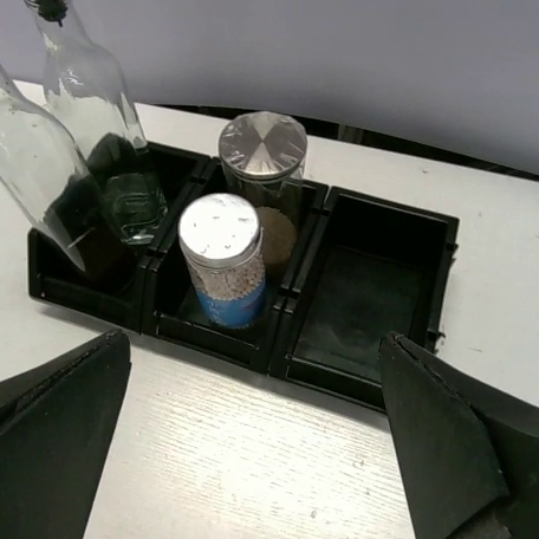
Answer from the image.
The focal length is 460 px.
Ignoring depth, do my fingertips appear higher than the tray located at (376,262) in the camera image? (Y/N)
N.
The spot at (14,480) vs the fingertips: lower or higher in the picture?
Lower.
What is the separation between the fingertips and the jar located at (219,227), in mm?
183 mm.
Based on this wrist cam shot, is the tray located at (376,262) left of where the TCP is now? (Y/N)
N.
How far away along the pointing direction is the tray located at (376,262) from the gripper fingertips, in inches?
9.5 in.
